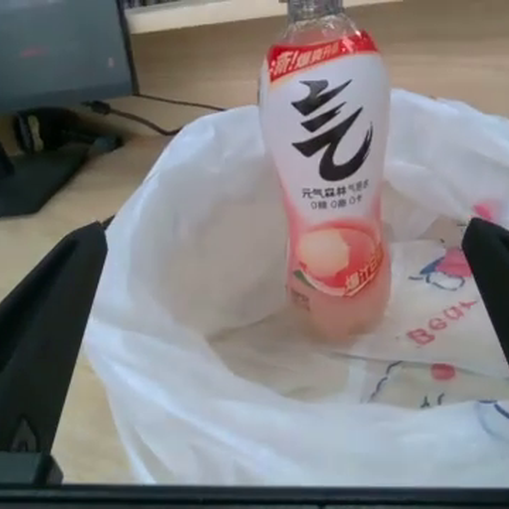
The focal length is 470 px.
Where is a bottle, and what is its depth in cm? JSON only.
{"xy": [323, 79], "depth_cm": 20.8}
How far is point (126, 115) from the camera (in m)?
0.698
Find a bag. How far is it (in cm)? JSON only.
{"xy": [250, 407], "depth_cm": 20.6}
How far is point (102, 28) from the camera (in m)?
0.498
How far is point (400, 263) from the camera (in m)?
0.355
